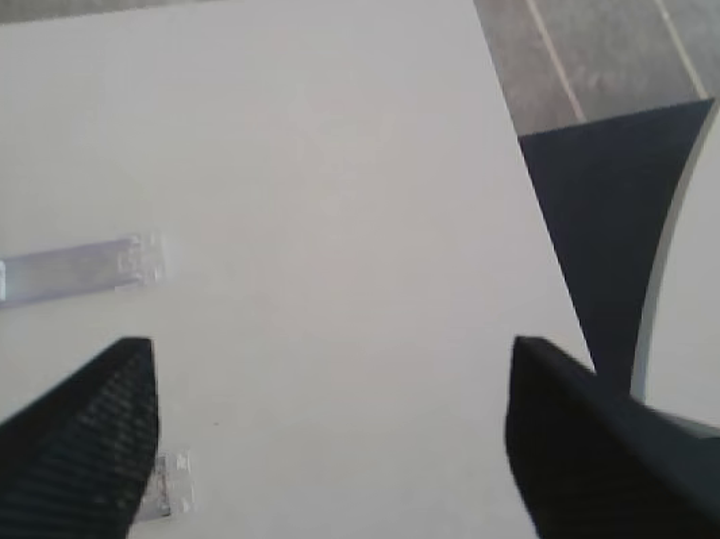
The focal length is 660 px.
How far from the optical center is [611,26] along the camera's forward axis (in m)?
1.49

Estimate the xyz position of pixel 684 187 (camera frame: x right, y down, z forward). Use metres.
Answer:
(0.278, -0.071, 0.580)

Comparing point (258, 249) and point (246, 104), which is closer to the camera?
point (258, 249)

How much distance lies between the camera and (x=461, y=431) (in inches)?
17.15

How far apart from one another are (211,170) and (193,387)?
153 mm

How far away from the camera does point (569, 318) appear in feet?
1.53

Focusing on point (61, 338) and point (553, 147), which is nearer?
point (61, 338)

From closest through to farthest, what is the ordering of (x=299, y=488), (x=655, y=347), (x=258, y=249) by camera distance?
(x=299, y=488) < (x=258, y=249) < (x=655, y=347)

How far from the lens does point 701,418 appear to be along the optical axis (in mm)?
515

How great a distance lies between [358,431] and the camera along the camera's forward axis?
428 mm

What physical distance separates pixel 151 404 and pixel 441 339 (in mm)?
348

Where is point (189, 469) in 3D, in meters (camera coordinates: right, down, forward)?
(-0.105, 0.123, 0.410)

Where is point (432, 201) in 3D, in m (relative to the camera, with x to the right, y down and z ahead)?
(0.053, -0.049, 0.482)

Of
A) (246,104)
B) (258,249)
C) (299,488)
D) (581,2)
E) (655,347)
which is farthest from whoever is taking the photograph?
(581,2)

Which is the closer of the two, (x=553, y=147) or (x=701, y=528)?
(x=701, y=528)

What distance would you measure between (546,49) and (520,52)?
0.06m

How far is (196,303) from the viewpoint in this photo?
44.0 centimetres

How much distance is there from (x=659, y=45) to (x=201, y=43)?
1.31 meters

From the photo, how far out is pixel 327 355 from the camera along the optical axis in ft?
1.44

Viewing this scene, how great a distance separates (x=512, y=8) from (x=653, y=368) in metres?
1.16

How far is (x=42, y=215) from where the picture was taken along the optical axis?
1.461 ft

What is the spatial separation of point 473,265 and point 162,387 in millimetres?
226

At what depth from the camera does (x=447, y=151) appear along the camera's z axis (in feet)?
1.62
